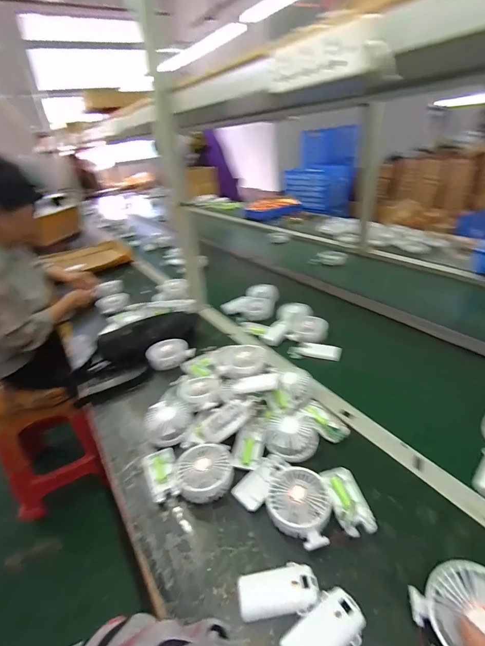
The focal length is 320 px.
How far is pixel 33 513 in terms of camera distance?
1.360 m

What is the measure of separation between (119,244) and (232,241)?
718mm

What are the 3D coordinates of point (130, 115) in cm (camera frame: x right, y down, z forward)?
(-48.3, -89.5, 139.3)

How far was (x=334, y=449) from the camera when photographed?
567 millimetres

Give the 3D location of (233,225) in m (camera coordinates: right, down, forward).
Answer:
(-0.060, -0.625, 2.078)

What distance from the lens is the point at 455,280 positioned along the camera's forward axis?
1064mm

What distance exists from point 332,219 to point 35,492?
2.052m

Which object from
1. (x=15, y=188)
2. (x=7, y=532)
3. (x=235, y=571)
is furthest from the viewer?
(x=7, y=532)

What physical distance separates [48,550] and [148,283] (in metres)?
1.302

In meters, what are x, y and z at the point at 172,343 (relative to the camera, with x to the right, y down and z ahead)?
(-0.185, 0.053, 0.864)

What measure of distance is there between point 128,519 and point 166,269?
4.881 feet

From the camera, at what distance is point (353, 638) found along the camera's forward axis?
1.163 ft

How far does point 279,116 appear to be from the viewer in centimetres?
199.0

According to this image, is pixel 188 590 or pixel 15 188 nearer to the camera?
pixel 188 590

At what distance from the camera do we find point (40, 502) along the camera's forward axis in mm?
1372

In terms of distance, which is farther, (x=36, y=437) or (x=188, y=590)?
(x=36, y=437)

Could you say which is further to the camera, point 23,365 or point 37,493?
point 37,493

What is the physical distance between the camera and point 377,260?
1374 mm

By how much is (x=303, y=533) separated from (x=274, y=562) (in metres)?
0.055

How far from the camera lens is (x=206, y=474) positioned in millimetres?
520

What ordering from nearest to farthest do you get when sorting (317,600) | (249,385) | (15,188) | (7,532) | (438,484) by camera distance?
(317,600) < (438,484) < (249,385) < (15,188) < (7,532)

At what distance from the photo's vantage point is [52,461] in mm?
1500

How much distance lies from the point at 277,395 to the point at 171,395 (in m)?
0.234
